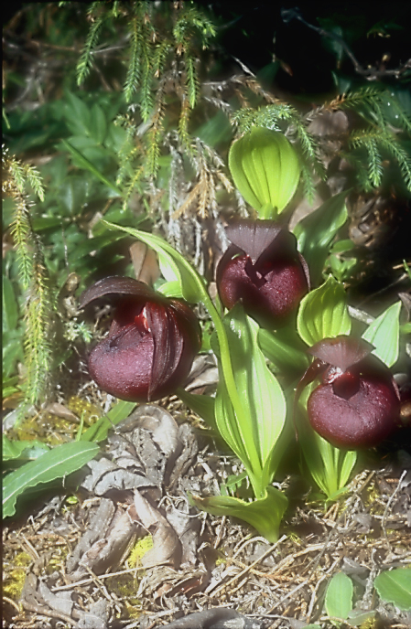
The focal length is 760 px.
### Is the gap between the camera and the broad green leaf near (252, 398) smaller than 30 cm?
no

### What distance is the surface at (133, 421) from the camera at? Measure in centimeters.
51.2 cm

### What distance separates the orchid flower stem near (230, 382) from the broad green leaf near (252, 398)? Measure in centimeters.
3.2 cm

